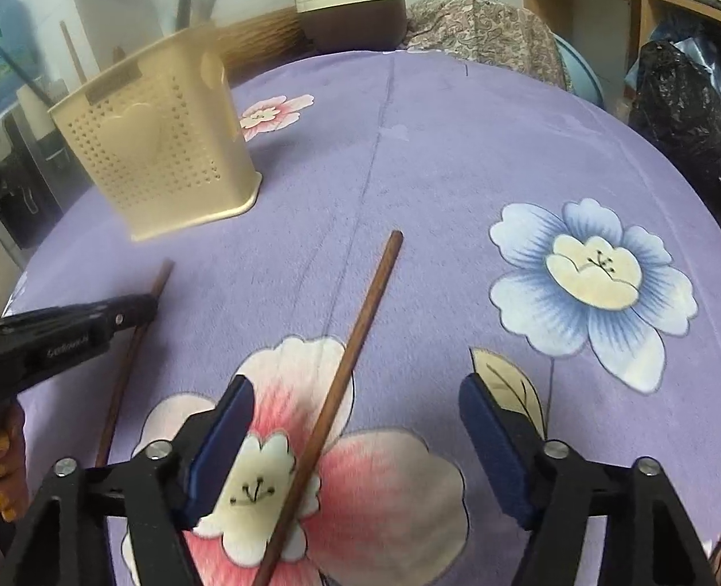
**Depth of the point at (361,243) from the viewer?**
9 inches.

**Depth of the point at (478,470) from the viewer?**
5 inches.

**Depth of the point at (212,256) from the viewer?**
10 inches.

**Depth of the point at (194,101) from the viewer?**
8 inches.

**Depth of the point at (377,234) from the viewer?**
9 inches.

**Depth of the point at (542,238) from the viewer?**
8 inches.

